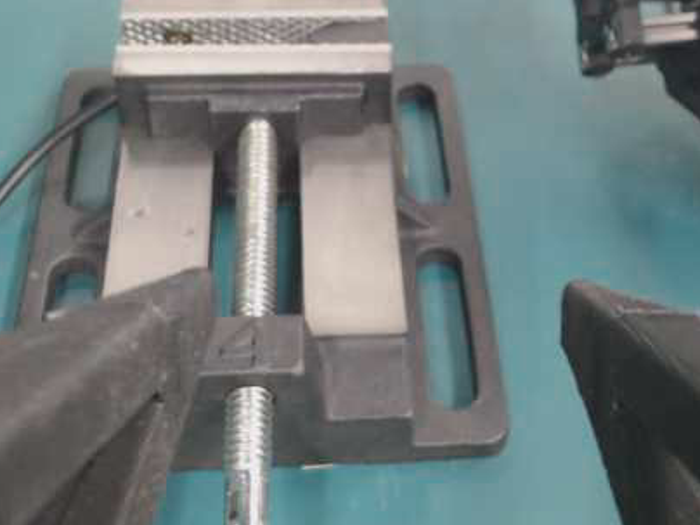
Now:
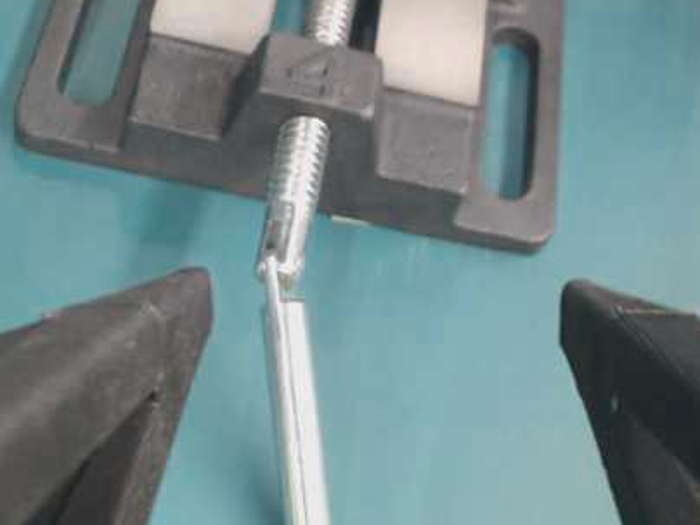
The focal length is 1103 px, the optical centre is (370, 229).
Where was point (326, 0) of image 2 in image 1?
[248, 276]
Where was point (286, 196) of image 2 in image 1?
[240, 465]
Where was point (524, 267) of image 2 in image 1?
[490, 468]
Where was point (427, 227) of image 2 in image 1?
[389, 455]
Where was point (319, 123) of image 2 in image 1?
[259, 390]
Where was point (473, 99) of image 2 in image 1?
[403, 326]
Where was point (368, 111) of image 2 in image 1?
[298, 368]
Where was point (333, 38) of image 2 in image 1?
[259, 309]
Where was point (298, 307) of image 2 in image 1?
out of view
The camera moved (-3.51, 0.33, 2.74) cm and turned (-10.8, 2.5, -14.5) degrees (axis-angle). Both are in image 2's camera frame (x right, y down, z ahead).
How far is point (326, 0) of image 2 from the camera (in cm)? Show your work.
In image 1: (248, 276)
Lens distortion: small
Without the rotation = (248, 276) rotated by (10.8, -2.5, 14.5) degrees = (216, 30)
Parallax in x = 216 - 326 = -110 px
Pixels from centre = 216 - 370 = -154 px
Depth = (focal length * move right - pixels from centre * move ahead) / parallax = (1103 * (-3.51) - (-154) * 2.74) / (-110) = (-3871.53 - (-421.96)) / (-110) = -3449.57 / (-110) = 31.4 cm
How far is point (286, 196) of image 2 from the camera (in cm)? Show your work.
In image 1: (240, 465)
Lens distortion: small
Without the rotation = (240, 465) rotated by (10.8, -2.5, 14.5) degrees = (166, 211)
Parallax in x = 166 - 286 = -120 px
Pixels from centre = 166 - 370 = -204 px
Depth = (focal length * move right - pixels from centre * move ahead) / parallax = (1103 * (-3.51) - (-204) * 2.74) / (-120) = (-3871.53 - (-558.96)) / (-120) = -3312.57 / (-120) = 27.6 cm
